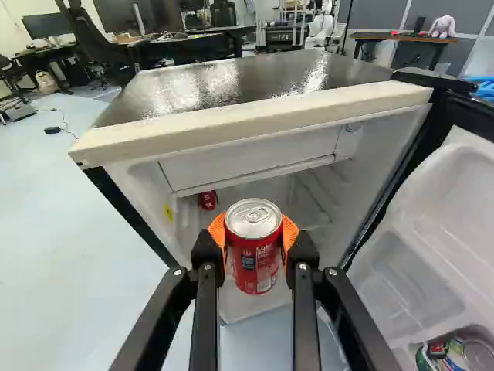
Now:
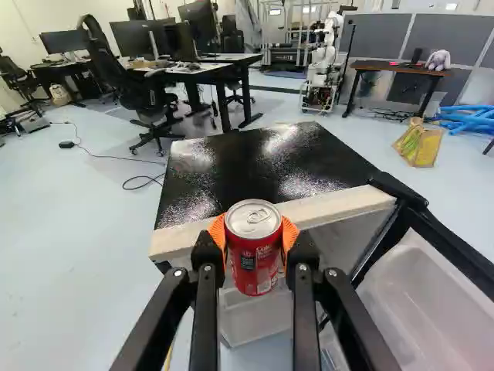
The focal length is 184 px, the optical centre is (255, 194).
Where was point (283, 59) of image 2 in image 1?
[279, 39]
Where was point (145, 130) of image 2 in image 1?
hidden
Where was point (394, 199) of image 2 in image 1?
[430, 90]
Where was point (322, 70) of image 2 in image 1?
[320, 42]
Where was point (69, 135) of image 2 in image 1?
[55, 121]
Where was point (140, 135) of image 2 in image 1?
hidden
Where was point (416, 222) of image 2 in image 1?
[464, 114]
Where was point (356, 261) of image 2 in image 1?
[371, 206]
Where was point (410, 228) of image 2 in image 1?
[454, 127]
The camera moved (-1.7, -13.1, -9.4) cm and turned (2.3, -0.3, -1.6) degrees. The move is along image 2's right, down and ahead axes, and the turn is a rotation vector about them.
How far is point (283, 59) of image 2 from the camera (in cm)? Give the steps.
Same point in image 1: (279, 39)
Lens distortion: small
With the camera's turn undone = (279, 39) rotated by (-2.3, 0.3, 1.6) degrees = (283, 52)
Disparity in y = 52 − 59 = -7 px, too small to triangulate
Depth ≈ 493.0 cm
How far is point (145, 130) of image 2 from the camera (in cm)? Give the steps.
Same point in image 1: hidden, so can't triangulate
Depth ≈ 268.1 cm
